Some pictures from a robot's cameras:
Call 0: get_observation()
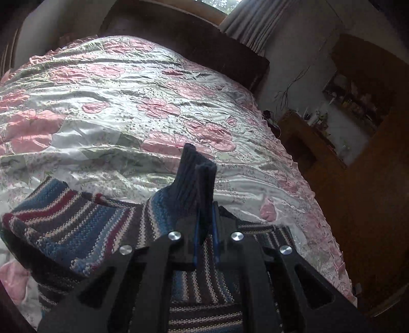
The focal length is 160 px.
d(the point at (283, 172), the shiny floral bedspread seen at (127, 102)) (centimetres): 72.3
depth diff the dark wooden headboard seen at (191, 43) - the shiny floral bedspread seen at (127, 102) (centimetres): 64.9
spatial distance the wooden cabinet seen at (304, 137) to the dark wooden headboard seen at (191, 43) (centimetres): 166.3
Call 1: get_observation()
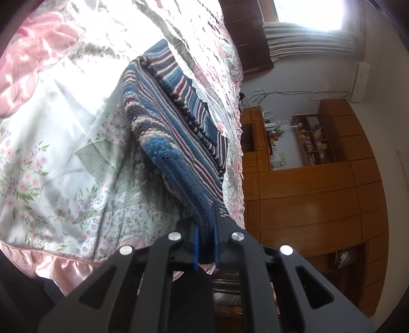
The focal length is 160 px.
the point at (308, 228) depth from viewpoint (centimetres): 142.8
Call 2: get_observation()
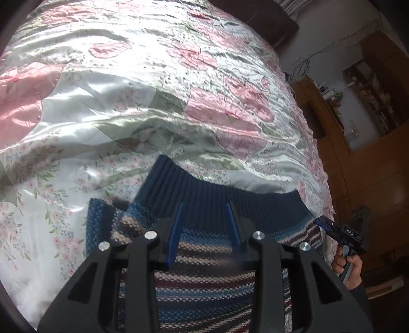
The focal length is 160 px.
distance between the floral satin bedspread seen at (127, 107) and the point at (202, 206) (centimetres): 18.1
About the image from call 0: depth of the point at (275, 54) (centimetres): 133.4
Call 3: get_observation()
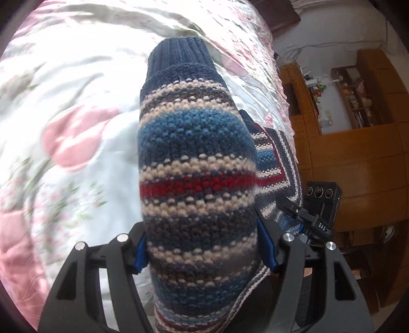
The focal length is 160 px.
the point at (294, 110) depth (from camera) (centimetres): 169.9
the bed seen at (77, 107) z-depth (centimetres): 10.2
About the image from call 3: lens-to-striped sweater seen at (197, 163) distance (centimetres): 7.9
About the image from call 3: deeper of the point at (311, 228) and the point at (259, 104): point at (259, 104)
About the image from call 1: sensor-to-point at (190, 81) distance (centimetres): 51.7
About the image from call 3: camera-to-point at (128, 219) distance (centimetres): 12.7
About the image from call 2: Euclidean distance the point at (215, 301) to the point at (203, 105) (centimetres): 32.6
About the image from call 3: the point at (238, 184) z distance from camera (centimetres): 8.5
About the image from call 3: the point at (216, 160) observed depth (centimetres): 8.2
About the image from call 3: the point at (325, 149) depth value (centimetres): 140.9
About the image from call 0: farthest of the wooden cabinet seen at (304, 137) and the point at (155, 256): wooden cabinet seen at (304, 137)
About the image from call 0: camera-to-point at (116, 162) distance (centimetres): 30.6
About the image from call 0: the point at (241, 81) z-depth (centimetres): 144.9
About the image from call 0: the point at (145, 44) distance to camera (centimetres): 82.9
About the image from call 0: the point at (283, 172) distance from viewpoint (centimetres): 67.8
